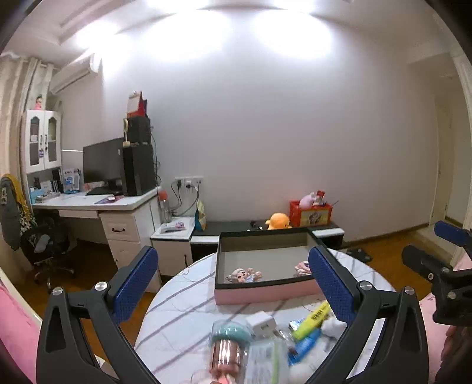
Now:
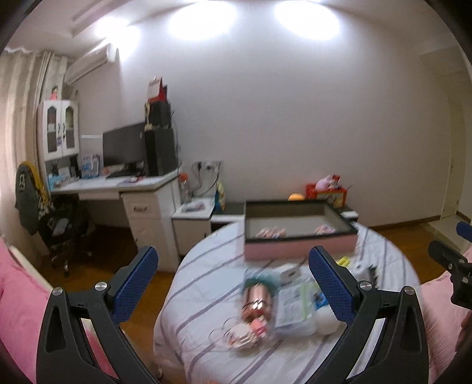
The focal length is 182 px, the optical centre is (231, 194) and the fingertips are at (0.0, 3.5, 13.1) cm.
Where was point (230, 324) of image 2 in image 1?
[199, 377]
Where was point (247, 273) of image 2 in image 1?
[215, 326]
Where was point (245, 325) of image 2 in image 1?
[213, 380]
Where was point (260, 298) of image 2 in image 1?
[228, 356]
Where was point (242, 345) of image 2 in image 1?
out of view
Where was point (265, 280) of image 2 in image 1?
[233, 336]
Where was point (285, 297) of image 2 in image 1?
[255, 356]
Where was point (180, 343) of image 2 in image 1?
out of view
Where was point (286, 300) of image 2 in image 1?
[256, 359]
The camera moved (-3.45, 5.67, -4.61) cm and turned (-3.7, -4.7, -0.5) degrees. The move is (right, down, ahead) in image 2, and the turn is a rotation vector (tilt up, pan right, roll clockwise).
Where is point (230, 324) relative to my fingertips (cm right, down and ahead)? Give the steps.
Same point in image 1: (199, 377)
Lens distortion: too large to triangulate
Depth ≈ 22.1 cm
Right of the camera ≈ -0.1 cm
Down from the camera ≈ 19.3 cm
From the fingertips = (right, down, depth) - fingertips = (-0.1, 19.3, 22.1) - (0.0, 3.5, 13.1) = (-0.1, 15.8, 9.0) cm
Is that point where the fingertips would close? no
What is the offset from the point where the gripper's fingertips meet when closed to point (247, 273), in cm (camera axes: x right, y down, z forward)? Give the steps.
Same point in image 1: (215, 326)
Lens distortion: too large to triangulate
Depth ≈ 34.0 cm
Right of the camera ≈ 3.2 cm
Down from the camera ≈ 15.7 cm
From the fingertips = (right, down, depth) - fingertips = (3.2, 15.7, 34.0) - (0.0, 3.5, 13.1) = (3.2, 12.2, 20.9) cm
Is that point where the fingertips would close? no
